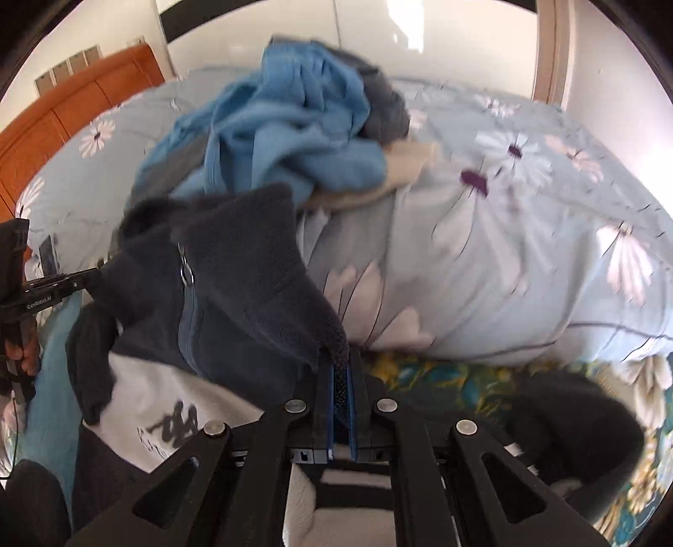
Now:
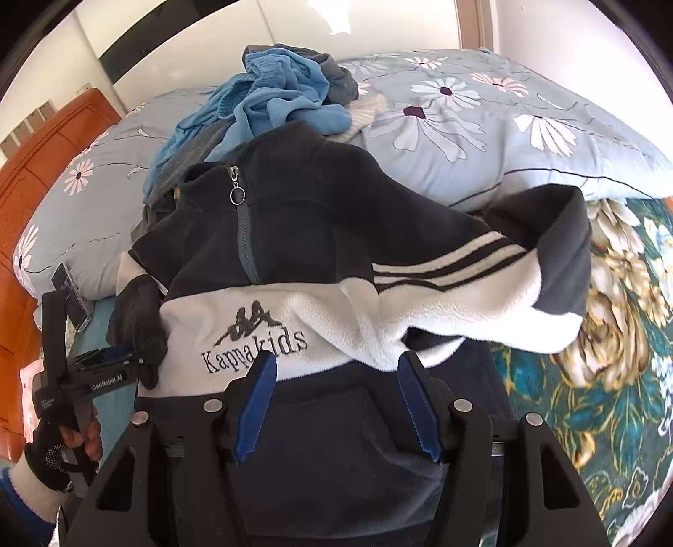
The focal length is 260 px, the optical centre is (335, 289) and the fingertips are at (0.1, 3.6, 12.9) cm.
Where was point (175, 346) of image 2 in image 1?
[117, 401]
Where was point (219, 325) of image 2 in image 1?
[158, 406]
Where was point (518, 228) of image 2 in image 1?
[543, 431]
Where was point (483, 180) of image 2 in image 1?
[535, 331]
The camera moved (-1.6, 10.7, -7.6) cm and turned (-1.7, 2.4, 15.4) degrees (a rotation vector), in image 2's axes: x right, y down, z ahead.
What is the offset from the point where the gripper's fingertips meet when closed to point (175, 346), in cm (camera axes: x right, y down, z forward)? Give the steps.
Match in image 1: (117, 401)
Lens distortion: too large to triangulate
Estimated depth ≈ 25.5 cm
Right of the camera ≈ -18.6 cm
Down from the camera ≈ 6.6 cm
From the fingertips = (right, down, depth) − fingertips = (-18.6, 6.6, 25.5) − (0.1, 3.6, 12.9) = (-18.7, 3.0, 12.6) cm
Would the fingertips close on that exact spot? no
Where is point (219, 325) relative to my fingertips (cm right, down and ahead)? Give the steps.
Match in image 1: (158, 406)
Lens distortion: too large to triangulate
Estimated depth ≈ 24.9 cm
Right of the camera ≈ -12.1 cm
Down from the camera ≈ 3.7 cm
From the fingertips = (right, down, depth) − fingertips = (-12.1, 3.7, 24.9) − (0.1, 3.6, 12.9) = (-12.2, 0.1, 12.0) cm
Would the fingertips close on that exact spot? no
